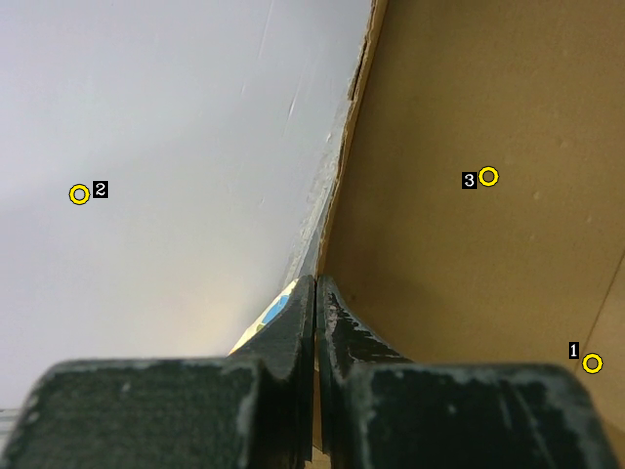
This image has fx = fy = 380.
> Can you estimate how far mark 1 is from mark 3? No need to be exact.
129 mm
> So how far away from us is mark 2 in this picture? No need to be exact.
485 mm
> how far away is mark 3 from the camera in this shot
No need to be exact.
190 mm
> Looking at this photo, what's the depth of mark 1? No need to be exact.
216 mm
